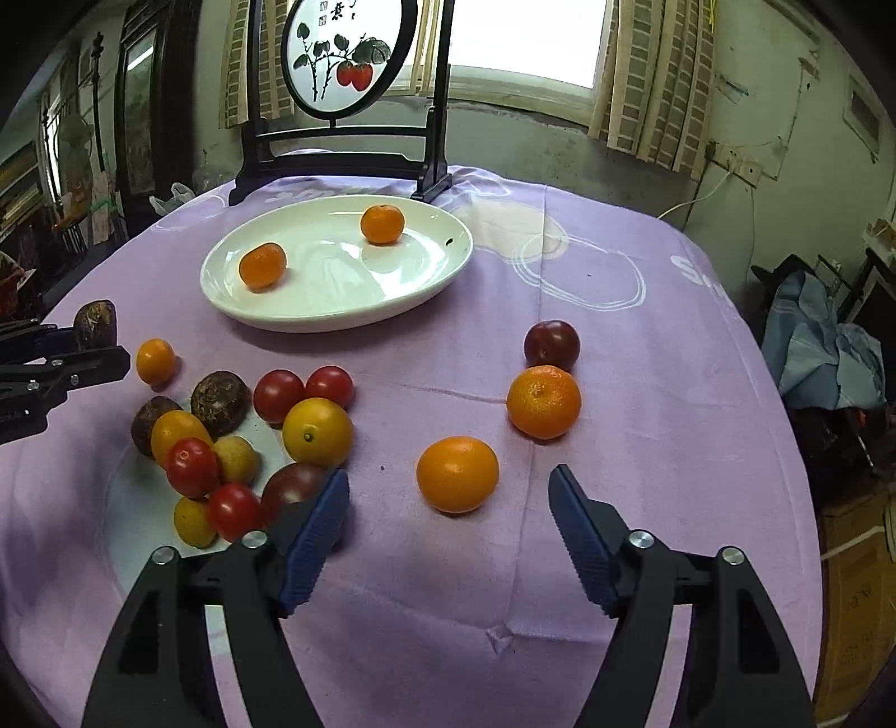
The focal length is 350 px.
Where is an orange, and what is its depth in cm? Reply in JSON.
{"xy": [542, 397], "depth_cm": 18.5}
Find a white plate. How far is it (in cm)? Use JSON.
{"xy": [340, 281], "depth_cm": 28.2}
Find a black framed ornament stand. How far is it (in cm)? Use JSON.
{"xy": [262, 165], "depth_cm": 46.3}
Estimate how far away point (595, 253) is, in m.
0.357
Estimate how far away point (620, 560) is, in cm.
6.8
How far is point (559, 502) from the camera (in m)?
0.103
